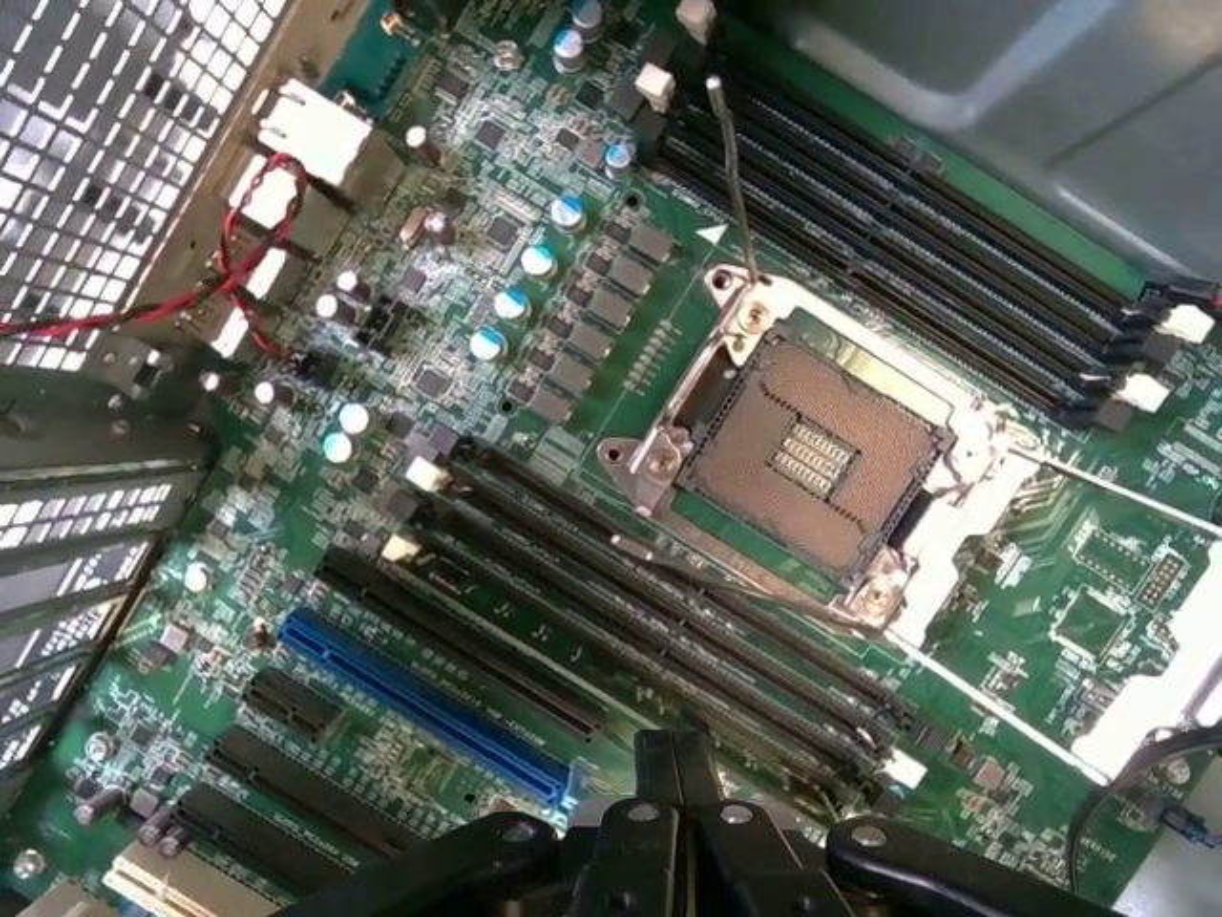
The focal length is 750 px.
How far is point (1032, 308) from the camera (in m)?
0.202
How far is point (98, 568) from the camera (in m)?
0.194
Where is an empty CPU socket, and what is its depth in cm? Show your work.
Location: (812, 447)
Endpoints: (720, 401), (903, 512)
Size in pixels = √((903 - 720)² + (512 - 401)²) = 214 px
Actual size ≈ 5.9 cm
Distance from the camera = focal length × actual size / size in pixels = 750 × 5.9 / 214 = 20.7 cm
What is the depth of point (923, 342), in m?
0.208
